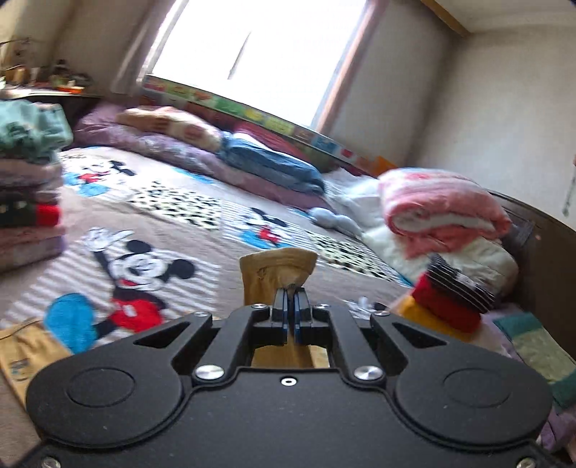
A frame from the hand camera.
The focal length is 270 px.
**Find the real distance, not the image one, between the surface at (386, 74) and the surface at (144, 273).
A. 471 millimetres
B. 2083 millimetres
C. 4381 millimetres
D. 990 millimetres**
B.

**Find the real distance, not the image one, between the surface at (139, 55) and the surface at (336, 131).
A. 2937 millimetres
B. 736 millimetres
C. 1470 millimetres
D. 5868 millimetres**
C.

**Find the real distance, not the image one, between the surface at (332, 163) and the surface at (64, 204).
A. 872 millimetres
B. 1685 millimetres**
B.

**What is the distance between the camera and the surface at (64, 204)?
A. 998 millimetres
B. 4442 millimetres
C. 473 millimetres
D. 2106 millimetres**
C.

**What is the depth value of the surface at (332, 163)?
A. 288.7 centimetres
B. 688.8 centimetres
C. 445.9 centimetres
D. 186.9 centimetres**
D.

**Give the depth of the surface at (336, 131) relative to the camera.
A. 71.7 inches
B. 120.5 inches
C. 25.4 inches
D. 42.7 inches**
A.

